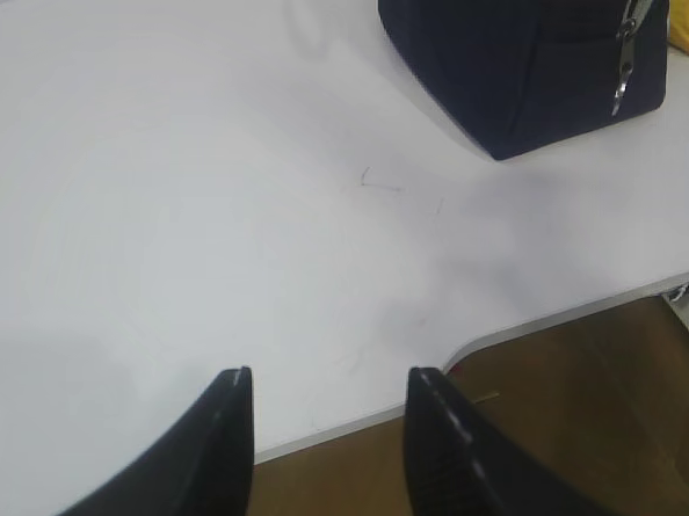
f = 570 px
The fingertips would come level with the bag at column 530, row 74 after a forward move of 30.2 centimeters.
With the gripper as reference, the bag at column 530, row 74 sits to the right.
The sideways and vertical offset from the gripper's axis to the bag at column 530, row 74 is 13.8 centimeters right and 5.0 centimeters up.
